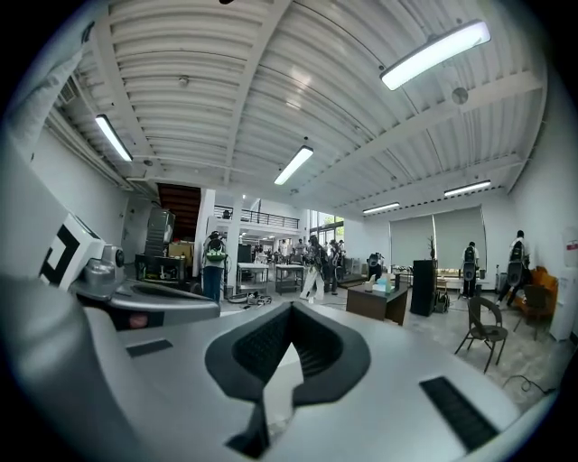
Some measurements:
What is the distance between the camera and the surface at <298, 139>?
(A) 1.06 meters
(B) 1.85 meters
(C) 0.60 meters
(B) 1.85 meters

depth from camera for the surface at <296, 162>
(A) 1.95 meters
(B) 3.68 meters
(A) 1.95 meters

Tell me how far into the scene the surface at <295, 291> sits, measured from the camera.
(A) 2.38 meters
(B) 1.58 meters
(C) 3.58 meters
(C) 3.58 meters

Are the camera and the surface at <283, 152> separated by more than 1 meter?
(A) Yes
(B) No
(A) Yes

